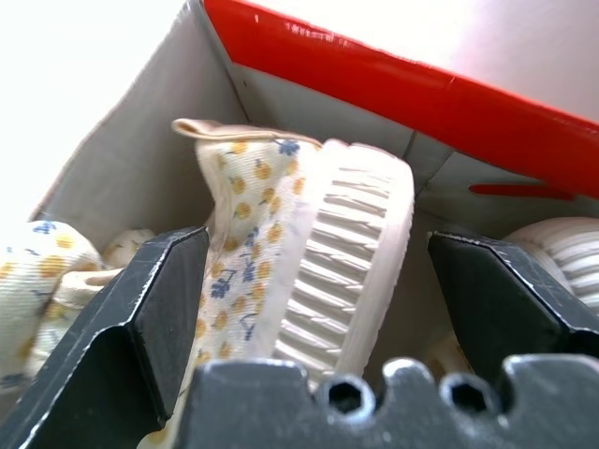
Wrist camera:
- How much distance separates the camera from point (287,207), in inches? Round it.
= 4
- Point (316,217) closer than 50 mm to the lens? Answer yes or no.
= No
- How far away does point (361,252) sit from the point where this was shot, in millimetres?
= 86
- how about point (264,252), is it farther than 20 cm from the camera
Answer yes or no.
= No
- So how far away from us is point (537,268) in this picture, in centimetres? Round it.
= 7
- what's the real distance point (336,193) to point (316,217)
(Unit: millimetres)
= 8
